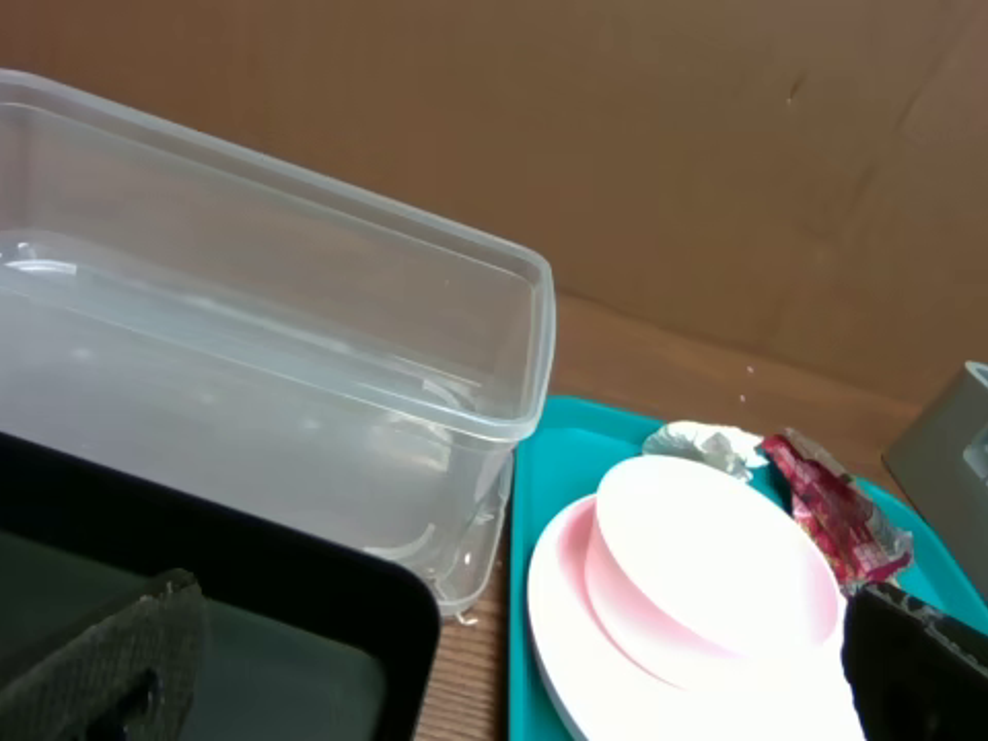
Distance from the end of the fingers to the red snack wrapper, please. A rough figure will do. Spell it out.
Three hundred sixty-four millimetres.
